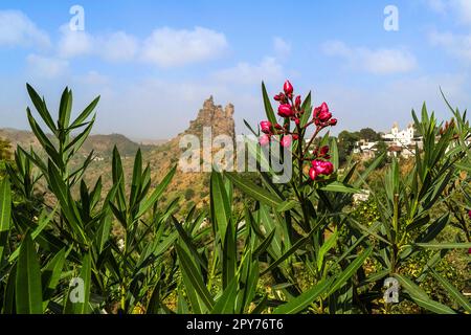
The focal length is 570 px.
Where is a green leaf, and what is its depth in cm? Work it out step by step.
Location: (28, 280)
Opposite edges: (26, 233), (29, 313)
Apparent size = √((29 − 26)² + (313 − 233)²) = 80 px
Real size ≈ 9.7 cm
Distance from the camera = focal length × real size ÷ apparent size = 570 × 9.7 ÷ 80 = 69.1 cm
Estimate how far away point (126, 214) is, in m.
1.02
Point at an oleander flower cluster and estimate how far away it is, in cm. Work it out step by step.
Location: (299, 130)
Opposite edges: (277, 94), (328, 175)
Apparent size = √((328 − 277)² + (175 − 94)²) = 96 px
Real size ≈ 17.0 cm
Distance from the camera = focal length × real size ÷ apparent size = 570 × 17.0 ÷ 96 = 100.9 cm
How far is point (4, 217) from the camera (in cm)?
82.2
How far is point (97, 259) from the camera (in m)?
0.92
